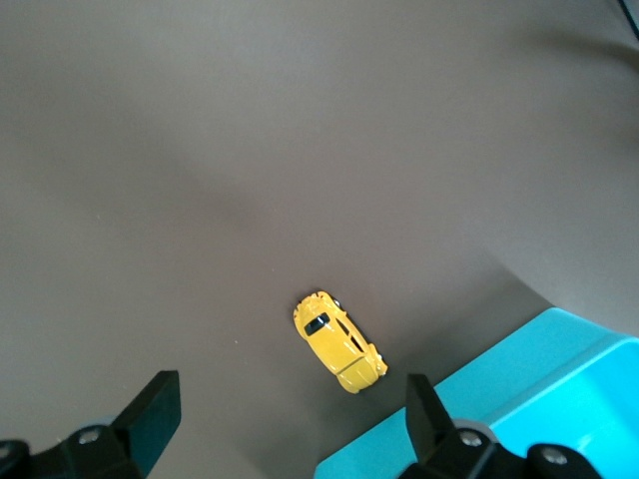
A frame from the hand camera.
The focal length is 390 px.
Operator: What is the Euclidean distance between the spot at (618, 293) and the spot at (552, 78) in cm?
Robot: about 21.0 cm
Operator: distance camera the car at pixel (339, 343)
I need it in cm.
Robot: about 35.2 cm
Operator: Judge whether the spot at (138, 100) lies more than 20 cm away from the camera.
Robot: yes
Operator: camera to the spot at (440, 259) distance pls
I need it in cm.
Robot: about 36.6 cm
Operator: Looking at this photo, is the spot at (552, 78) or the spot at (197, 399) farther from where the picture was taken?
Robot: the spot at (197, 399)
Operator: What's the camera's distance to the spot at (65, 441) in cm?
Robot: about 10.4 cm
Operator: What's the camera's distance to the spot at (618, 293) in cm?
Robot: about 36.2 cm
